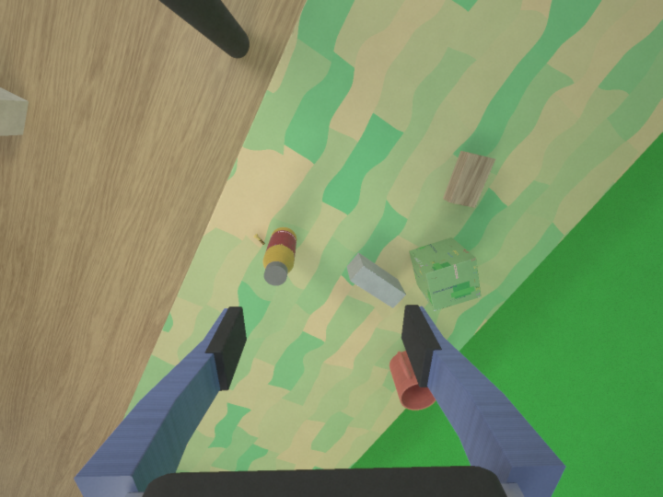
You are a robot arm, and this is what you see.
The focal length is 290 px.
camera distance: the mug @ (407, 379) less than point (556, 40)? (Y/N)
N
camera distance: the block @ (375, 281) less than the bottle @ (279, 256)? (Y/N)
N
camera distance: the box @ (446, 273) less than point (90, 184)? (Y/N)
Y
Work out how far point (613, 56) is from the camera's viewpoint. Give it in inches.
16.3 inches
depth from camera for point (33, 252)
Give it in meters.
1.209 meters
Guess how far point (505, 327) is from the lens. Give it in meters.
0.823 meters
